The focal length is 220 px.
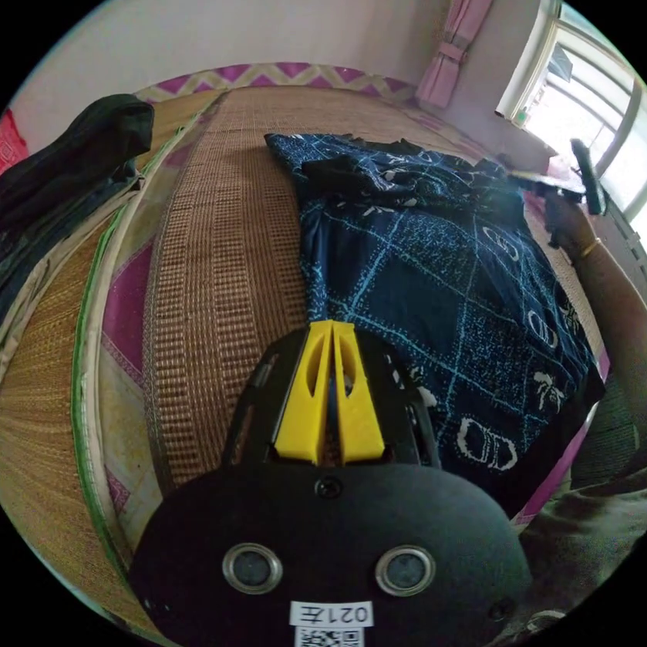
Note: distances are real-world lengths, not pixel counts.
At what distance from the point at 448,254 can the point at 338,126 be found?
507 mm

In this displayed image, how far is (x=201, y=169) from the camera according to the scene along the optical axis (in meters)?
0.270

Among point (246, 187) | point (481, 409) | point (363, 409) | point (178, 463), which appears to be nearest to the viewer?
point (363, 409)

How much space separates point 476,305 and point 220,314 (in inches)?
10.54

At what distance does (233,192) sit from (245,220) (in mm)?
68

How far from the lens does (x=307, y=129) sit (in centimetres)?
39.9

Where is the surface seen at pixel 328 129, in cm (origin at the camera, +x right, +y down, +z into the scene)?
(0.4, -48.0, 41.3)

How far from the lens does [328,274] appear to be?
8.04 inches

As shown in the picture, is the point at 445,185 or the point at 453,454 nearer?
the point at 453,454

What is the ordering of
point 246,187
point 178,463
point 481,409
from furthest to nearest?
point 246,187 → point 481,409 → point 178,463

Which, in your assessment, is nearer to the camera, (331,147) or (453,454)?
(453,454)

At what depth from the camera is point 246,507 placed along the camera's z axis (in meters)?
0.042

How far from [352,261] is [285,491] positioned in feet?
0.659

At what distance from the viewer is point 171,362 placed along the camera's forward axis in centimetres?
15.6

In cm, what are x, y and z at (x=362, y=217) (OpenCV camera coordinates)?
(4.6, -12.7, 23.8)

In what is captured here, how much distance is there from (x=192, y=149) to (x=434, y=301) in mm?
514

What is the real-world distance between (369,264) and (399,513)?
206 millimetres

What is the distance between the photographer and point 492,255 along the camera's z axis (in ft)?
0.809

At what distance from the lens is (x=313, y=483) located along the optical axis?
0.047m

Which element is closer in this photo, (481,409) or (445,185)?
(481,409)

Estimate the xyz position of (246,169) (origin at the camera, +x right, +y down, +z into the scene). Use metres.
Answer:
(-0.123, -0.237, 0.276)

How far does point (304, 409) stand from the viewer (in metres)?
0.074

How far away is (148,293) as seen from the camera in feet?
0.578
